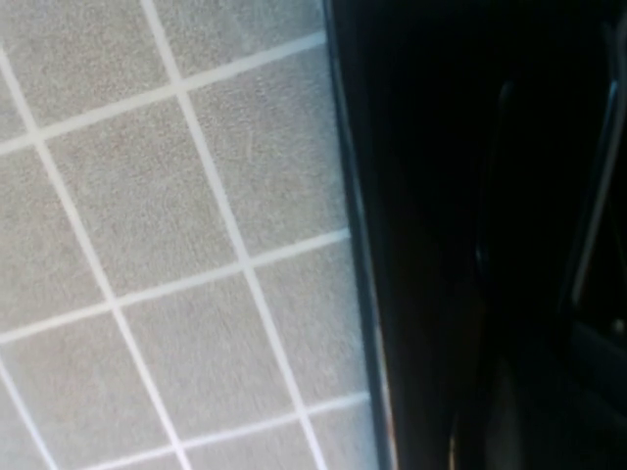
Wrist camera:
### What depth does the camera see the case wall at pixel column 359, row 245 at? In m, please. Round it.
0.15 m.

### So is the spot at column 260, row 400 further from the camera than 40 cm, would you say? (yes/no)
No.

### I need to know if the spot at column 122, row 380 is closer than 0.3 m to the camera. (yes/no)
Yes.

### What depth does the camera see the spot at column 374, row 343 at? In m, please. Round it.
0.16 m.

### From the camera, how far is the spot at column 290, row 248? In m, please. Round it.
0.16 m.

